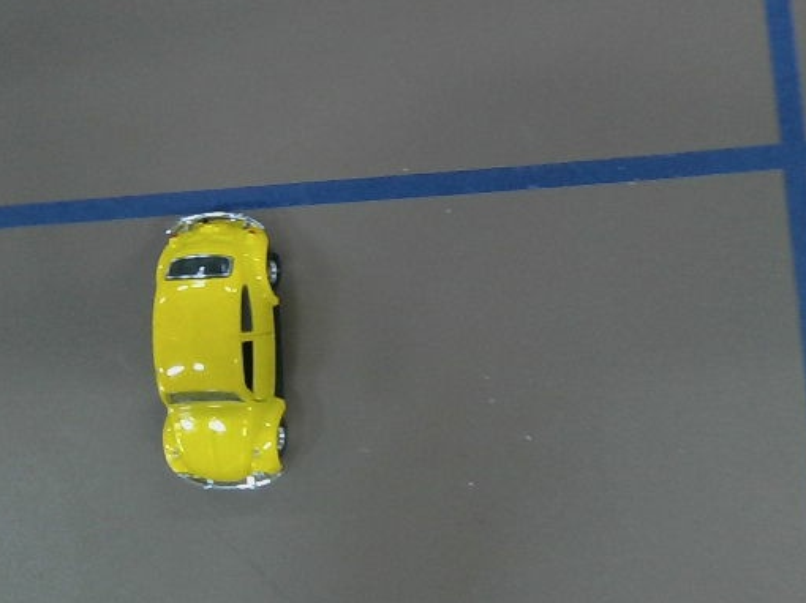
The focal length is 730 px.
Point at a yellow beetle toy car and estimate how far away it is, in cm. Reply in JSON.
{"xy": [217, 346], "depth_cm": 28.8}
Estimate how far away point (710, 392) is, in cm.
30.1
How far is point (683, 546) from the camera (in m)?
0.30
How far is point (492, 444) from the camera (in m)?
0.31
